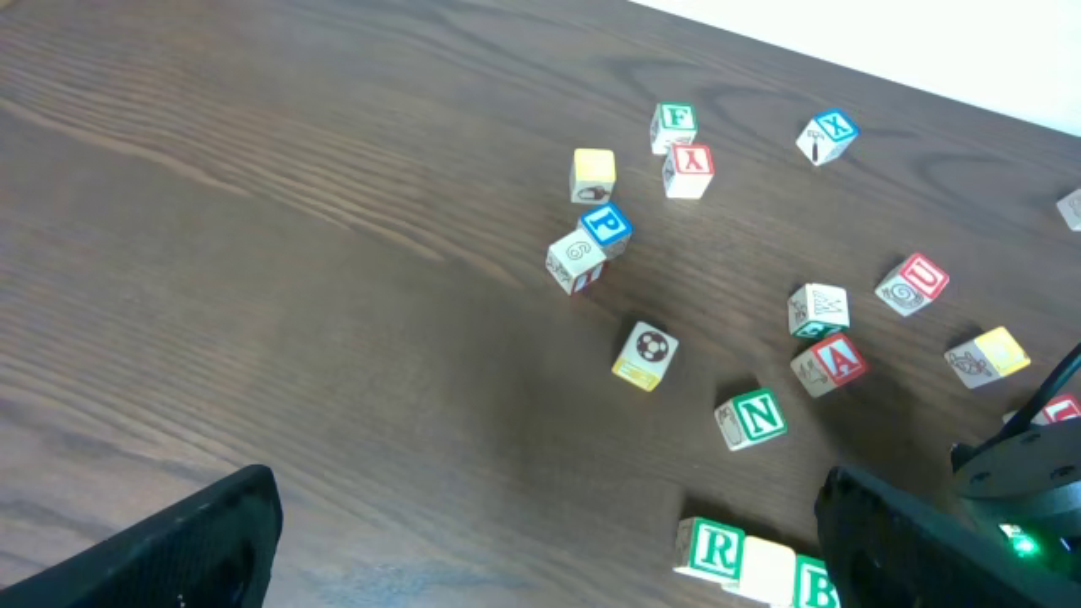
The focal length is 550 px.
Tell me how wide the pale block @ [651, 347] is. (in cm) A rough figure will do.
3
